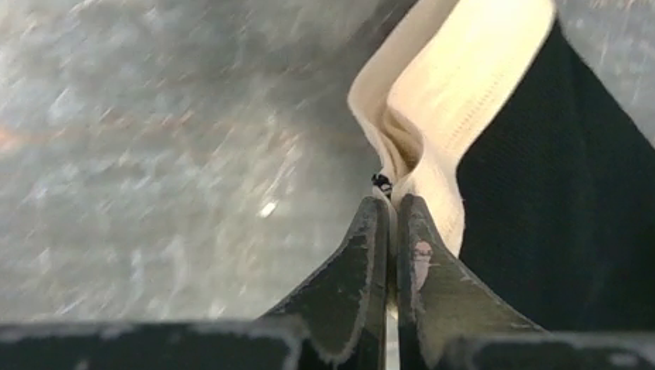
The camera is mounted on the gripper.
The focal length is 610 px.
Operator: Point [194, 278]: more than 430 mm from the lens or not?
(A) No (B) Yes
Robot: A
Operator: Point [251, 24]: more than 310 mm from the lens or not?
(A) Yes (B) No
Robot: B
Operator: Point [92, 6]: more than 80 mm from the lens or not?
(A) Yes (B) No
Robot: A
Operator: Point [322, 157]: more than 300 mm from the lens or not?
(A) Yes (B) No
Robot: B
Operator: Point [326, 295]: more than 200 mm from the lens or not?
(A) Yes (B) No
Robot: B
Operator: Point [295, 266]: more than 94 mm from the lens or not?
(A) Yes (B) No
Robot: A
